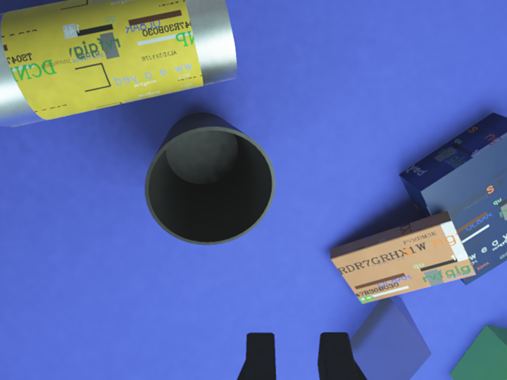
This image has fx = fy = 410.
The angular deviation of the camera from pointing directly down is 28°.
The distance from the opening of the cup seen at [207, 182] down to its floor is 4.8 centimetres.
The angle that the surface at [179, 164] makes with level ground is 0°.
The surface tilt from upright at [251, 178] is 9°.
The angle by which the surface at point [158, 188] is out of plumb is 9°.
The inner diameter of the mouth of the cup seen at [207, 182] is 5.3 centimetres.
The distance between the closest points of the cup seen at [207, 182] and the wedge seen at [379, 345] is 14.7 centimetres.
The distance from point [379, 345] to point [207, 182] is 17.0 centimetres.
